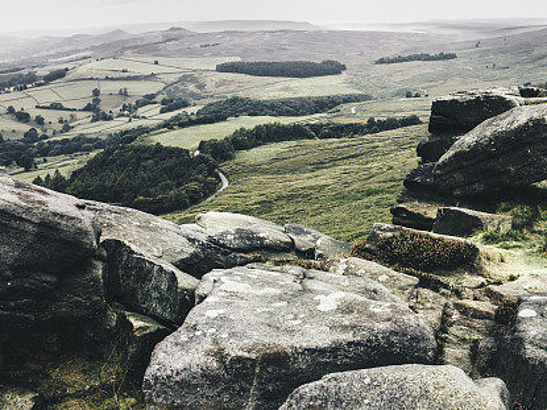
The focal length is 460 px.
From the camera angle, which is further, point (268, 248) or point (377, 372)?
point (268, 248)

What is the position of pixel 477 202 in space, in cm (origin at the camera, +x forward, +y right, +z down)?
(2553, 1208, -14)

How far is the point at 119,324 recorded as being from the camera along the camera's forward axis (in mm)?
15914

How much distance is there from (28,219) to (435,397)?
1247cm

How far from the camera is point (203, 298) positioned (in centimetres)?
1441

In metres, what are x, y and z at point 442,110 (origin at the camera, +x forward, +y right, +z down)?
(33.54, 13.02, -7.24)

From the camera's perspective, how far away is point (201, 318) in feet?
41.7

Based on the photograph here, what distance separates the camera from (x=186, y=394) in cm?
1088

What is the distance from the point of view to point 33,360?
51.1 ft

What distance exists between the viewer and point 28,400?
14382 mm

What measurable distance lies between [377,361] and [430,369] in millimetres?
1722

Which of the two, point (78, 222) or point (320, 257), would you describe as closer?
point (78, 222)

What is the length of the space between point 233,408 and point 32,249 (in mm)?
8178

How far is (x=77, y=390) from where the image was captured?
49.2ft

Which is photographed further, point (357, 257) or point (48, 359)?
point (357, 257)

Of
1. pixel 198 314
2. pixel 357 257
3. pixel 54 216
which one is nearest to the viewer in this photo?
pixel 198 314

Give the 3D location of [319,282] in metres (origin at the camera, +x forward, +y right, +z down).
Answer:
(15.53, 1.66, 2.65)

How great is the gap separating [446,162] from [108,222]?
1820 cm

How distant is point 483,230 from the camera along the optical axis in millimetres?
22055

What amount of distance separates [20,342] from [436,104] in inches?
1165

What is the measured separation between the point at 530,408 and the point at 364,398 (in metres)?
3.93

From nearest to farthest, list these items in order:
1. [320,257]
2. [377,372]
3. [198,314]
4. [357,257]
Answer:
[377,372] → [198,314] → [357,257] → [320,257]

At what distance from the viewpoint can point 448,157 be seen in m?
25.9
